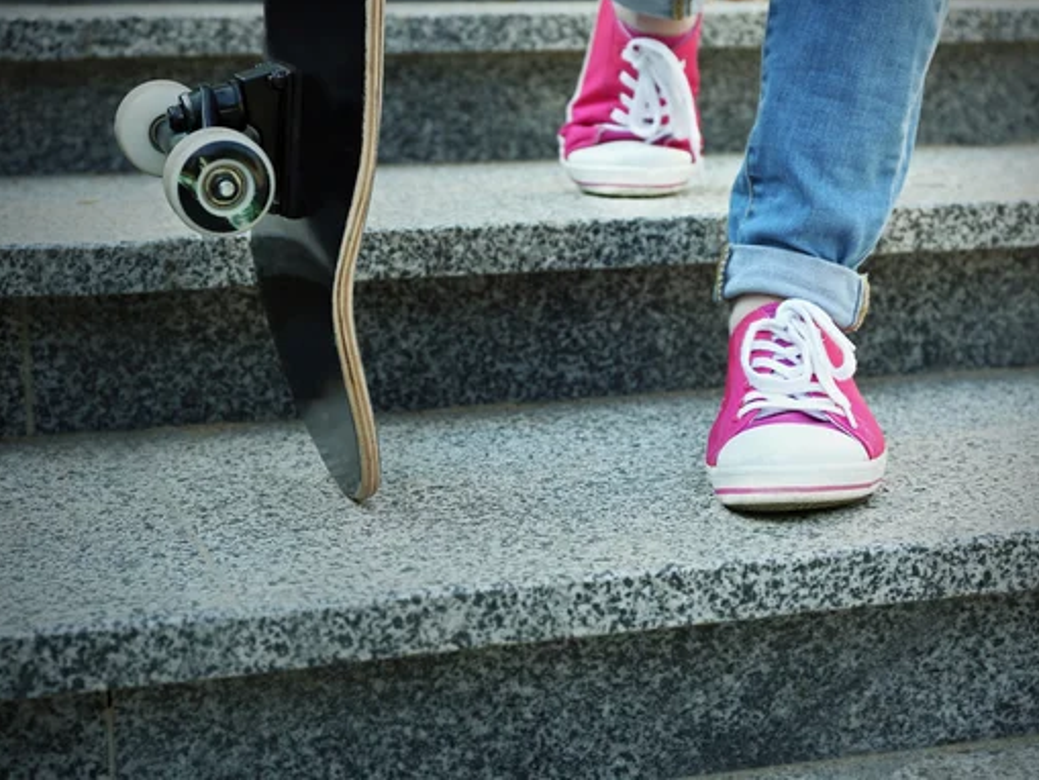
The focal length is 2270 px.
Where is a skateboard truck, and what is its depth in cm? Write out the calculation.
Position in the image: (217, 145)
Edges: (115, 121), (294, 164)
Size in the image = √((294 - 115)² + (164 - 121)²) = 184 px
Real size ≈ 10.2 cm
Depth = focal length · real size / size in the image = 2270 · 10.2 / 184 = 125.8 cm
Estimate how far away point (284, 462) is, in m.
1.360
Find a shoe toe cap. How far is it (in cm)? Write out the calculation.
Position in the image: (793, 446)
Edges: (723, 446), (864, 448)
Size in the image = √((864 - 723)² + (448 - 446)²) = 141 px
Real size ≈ 7.8 cm
Depth = focal length · real size / size in the image = 2270 · 7.8 / 141 = 125.6 cm
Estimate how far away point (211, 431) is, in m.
1.428
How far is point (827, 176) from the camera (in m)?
1.266
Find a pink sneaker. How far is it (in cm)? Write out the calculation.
Position in the image: (793, 415)
Edges: (784, 301), (799, 507)
Size in the image = √((799 - 784)² + (507 - 301)²) = 207 px
Real size ≈ 11.6 cm
Depth = focal length · real size / size in the image = 2270 · 11.6 / 207 = 127.2 cm
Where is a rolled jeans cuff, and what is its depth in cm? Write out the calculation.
Position in the image: (795, 280)
Edges: (719, 262), (866, 299)
Size in the image = √((866 - 719)² + (299 - 262)²) = 152 px
Real size ≈ 8.7 cm
Depth = focal length · real size / size in the image = 2270 · 8.7 / 152 = 129.9 cm
